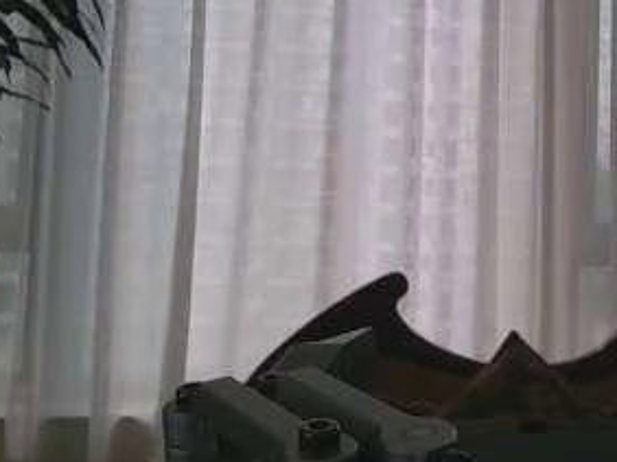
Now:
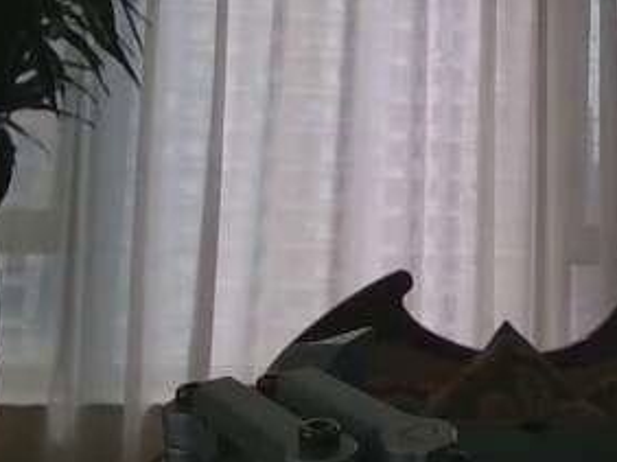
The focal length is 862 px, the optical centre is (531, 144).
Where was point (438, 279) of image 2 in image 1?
[436, 280]
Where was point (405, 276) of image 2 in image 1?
[401, 279]
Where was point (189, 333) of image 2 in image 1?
[163, 339]
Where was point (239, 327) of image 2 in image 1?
[220, 331]
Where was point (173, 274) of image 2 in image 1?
[145, 276]
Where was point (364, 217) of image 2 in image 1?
[355, 214]
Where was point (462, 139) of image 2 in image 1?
[462, 129]
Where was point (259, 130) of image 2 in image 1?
[240, 118]
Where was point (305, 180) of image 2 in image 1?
[290, 173]
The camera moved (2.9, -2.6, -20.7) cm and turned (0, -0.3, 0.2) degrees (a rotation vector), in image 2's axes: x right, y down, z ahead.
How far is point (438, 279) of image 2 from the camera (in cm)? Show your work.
Match in image 1: (436, 280)
Lens distortion: small
With the camera's turn undone = (436, 280) rotated by (0, 0.3, -0.2) degrees = (441, 280)
Disparity in x = 441 − 438 = 3 px, too small to triangulate
Estimated depth ≈ 252.9 cm
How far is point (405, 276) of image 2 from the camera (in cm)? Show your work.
Match in image 1: (401, 279)
Lens distortion: small
With the camera's turn undone = (401, 279) rotated by (0, 0.3, -0.2) degrees = (406, 279)
Disparity in y = 279 − 276 = 3 px, too small to triangulate
Estimated depth ≈ 194.8 cm
